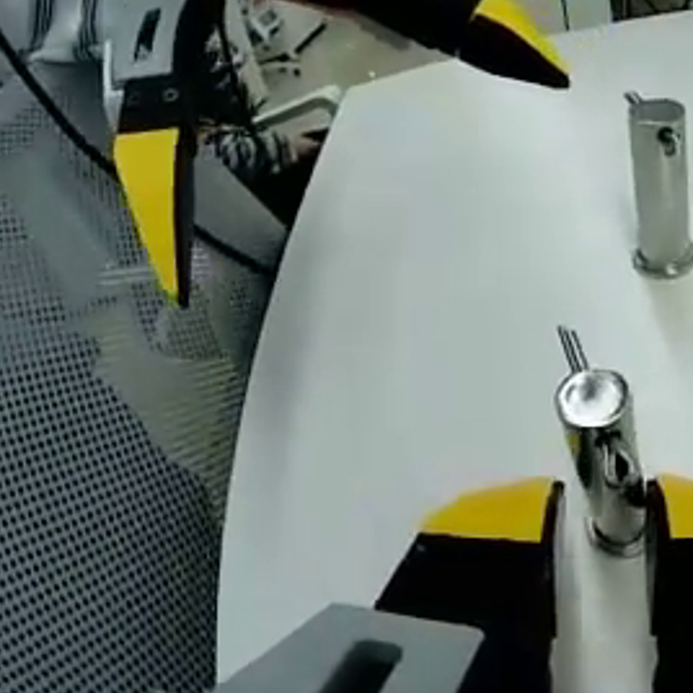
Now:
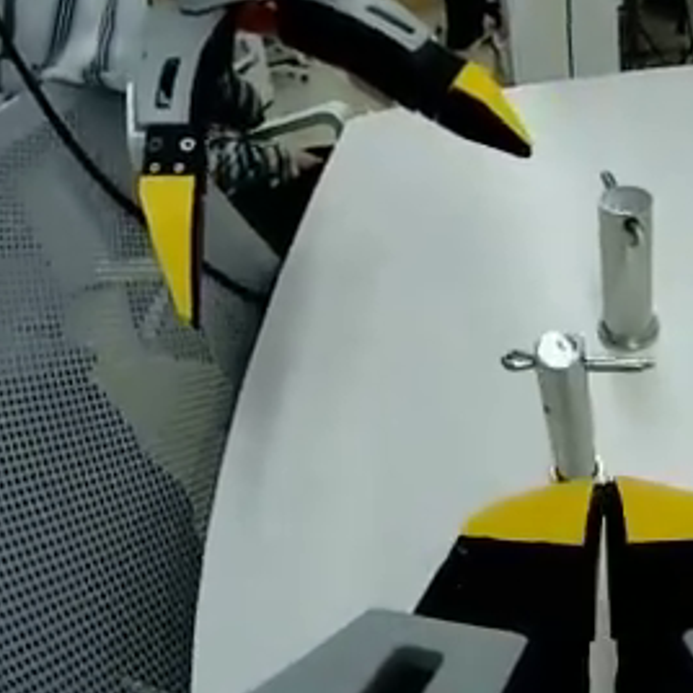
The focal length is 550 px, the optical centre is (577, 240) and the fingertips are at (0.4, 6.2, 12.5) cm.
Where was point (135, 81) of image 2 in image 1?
[114, 39]
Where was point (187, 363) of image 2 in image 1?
[200, 362]
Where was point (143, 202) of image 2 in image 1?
[118, 161]
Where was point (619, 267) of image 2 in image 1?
[654, 180]
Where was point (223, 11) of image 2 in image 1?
out of view
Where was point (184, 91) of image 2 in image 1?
[166, 42]
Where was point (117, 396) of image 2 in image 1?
[123, 389]
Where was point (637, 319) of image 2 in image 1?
[674, 244]
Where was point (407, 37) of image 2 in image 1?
out of view
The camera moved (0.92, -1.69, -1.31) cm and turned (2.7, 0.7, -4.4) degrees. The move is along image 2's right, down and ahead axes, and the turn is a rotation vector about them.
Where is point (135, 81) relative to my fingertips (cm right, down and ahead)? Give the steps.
Same point in image 1: (114, 39)
Lens distortion: too large to triangulate
Depth ≈ 14.4 cm
Right of the camera ≈ -15.9 cm
Down from the camera ≈ -5.7 cm
Offset = (right, down, depth) - fingertips = (-15.9, -5.7, 14.4) - (0.4, 6.2, 12.5) = (-16.3, -11.9, 1.9) cm
Would closing now pinch that exact spot? no
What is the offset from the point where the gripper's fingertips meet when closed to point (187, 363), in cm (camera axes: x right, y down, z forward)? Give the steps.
Same point in image 1: (200, 362)
Lens distortion: too large to triangulate
Depth ≈ 20.7 cm
Right of the camera ≈ -18.4 cm
Down from the camera ≈ 5.8 cm
Offset = (right, down, depth) - fingertips = (-18.4, 5.8, 20.7) - (0.4, 6.2, 12.5) = (-18.8, -0.4, 8.2) cm
Would closing now pinch that exact spot? no
